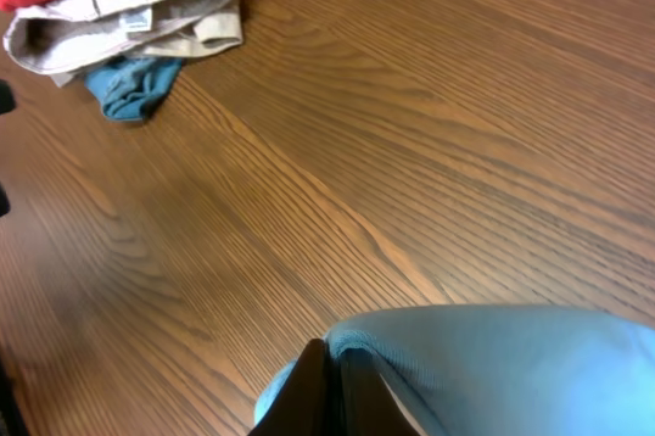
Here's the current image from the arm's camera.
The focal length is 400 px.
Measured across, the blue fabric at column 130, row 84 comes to 92 mm.
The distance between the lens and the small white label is 394 mm.
